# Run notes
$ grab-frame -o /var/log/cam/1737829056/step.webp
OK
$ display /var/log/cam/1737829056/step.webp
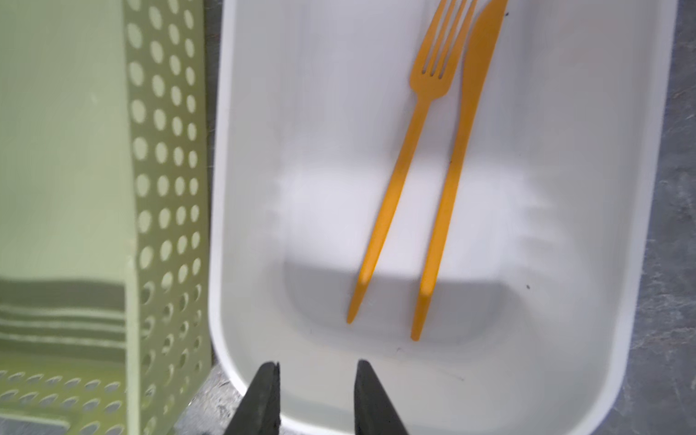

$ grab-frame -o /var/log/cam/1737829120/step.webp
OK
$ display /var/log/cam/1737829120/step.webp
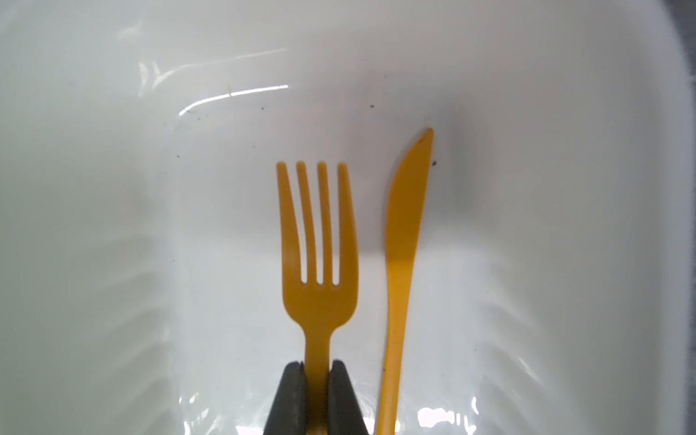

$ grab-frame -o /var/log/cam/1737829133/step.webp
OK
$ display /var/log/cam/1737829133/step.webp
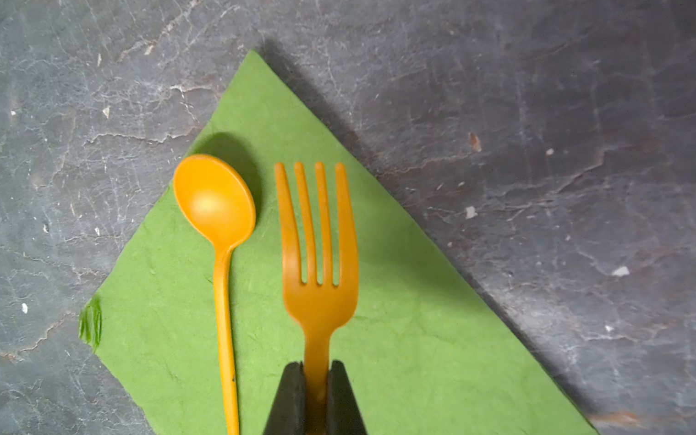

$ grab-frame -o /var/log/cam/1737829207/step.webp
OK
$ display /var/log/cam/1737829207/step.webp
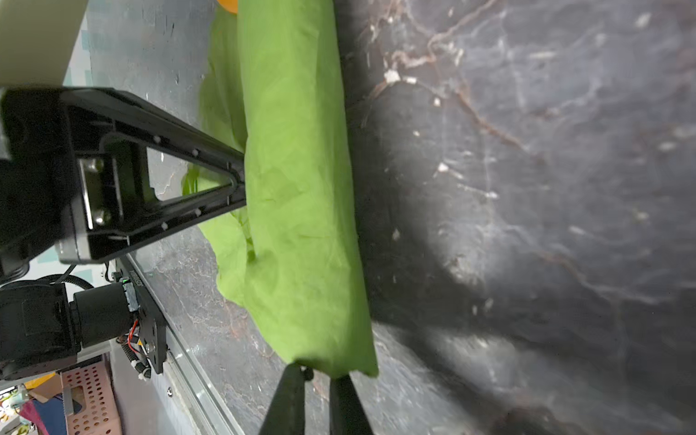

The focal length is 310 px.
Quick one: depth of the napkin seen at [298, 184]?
9.8 centimetres
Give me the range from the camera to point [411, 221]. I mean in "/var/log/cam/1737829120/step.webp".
12.5 centimetres
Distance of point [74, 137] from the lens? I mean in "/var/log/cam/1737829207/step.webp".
10.4 centimetres
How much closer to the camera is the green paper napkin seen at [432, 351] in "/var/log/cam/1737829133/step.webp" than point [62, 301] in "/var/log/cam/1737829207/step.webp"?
16.0 centimetres
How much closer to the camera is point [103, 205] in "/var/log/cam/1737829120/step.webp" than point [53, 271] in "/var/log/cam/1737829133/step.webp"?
8.7 centimetres
